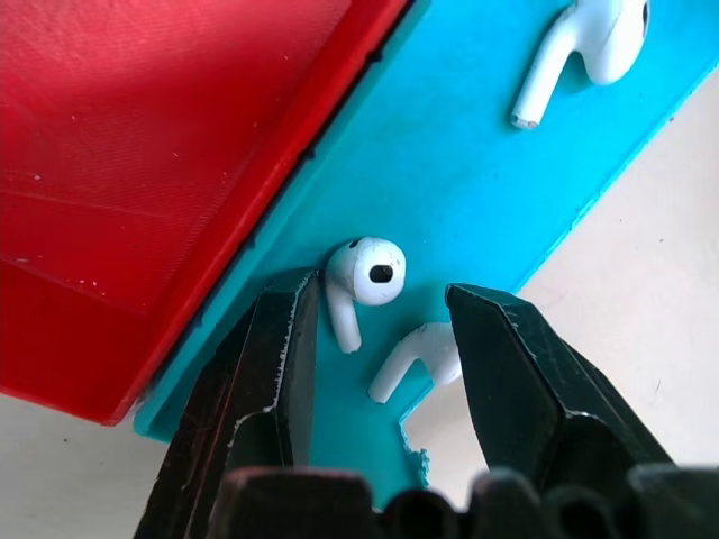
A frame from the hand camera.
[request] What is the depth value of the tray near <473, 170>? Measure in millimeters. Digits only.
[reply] 100
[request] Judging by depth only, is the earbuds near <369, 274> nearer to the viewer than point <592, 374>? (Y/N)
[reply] N
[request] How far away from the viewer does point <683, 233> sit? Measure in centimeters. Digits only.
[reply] 12.3
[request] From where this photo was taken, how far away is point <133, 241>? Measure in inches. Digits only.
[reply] 3.5
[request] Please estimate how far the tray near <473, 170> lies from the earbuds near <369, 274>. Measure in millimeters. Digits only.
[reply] 35
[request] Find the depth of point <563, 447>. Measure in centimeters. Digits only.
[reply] 6.3
